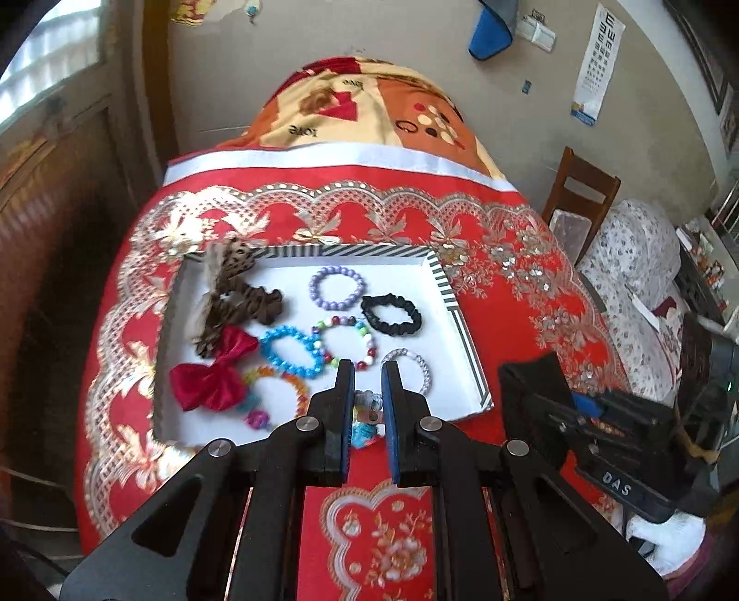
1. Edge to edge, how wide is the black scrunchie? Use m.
Approximately 0.065 m.
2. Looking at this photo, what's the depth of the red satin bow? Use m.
Approximately 0.230 m.
